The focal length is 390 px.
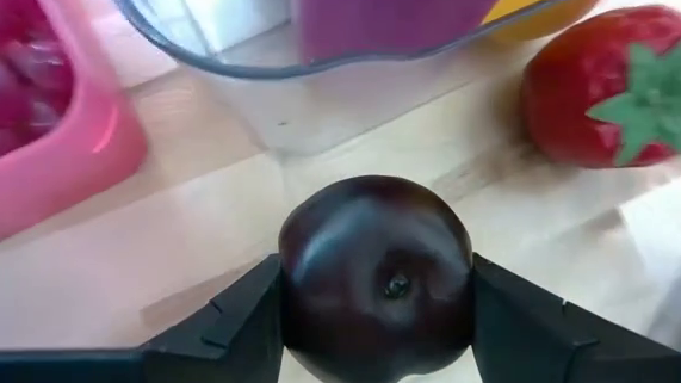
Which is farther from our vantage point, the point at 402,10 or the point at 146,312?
the point at 146,312

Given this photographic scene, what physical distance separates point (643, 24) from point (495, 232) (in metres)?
0.096

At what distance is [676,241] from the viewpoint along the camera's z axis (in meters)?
0.187

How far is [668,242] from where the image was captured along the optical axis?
0.613 ft

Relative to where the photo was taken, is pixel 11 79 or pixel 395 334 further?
pixel 11 79

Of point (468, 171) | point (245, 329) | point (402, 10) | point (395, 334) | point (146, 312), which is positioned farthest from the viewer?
point (468, 171)

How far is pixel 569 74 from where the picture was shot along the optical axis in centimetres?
14.4

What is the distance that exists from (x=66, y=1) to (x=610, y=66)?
0.616 feet

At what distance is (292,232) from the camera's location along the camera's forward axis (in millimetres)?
97

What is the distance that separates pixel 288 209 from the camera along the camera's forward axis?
0.571 ft

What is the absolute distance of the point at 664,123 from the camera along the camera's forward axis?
13.7 cm

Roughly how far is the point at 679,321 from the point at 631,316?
2.4 cm

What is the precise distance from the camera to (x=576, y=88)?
0.464ft

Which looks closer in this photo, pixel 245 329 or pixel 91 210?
pixel 245 329

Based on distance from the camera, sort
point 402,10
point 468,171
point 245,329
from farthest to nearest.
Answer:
point 468,171, point 402,10, point 245,329

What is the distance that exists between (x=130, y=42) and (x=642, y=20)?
8.21 inches

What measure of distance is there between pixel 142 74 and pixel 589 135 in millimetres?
190

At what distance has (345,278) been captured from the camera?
8.7cm

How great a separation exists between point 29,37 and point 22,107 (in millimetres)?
25

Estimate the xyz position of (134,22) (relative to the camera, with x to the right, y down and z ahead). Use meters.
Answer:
(-0.038, -0.032, 0.072)

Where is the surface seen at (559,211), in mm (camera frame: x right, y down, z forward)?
(106, 10, 185)

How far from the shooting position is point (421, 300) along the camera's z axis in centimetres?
8.9

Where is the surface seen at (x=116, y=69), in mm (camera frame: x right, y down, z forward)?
(-102, -55, 176)
